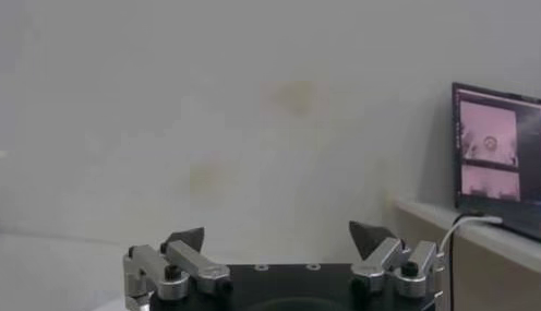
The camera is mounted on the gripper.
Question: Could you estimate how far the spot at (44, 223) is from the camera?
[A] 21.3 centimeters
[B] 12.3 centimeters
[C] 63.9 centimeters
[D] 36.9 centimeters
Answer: [C] 63.9 centimeters

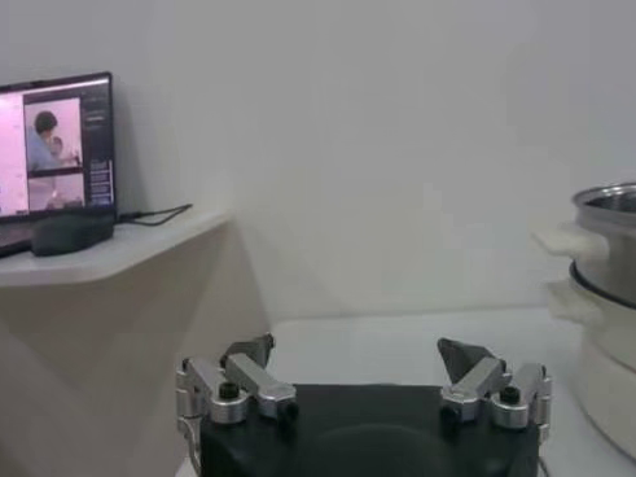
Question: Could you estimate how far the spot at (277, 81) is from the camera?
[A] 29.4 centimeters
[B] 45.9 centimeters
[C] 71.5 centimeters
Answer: [C] 71.5 centimeters

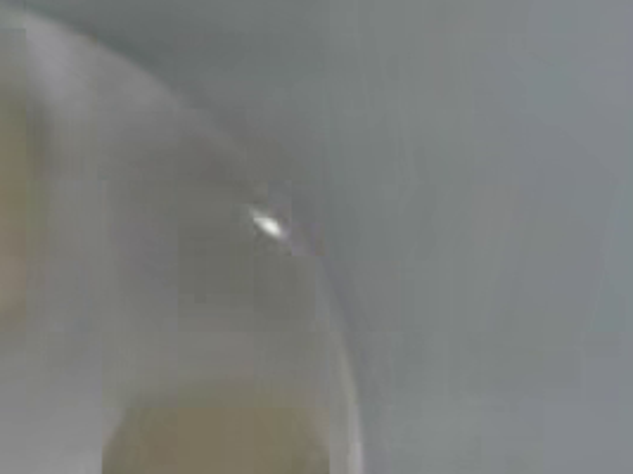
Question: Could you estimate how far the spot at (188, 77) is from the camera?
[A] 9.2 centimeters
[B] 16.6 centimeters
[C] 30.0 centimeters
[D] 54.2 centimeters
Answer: [C] 30.0 centimeters

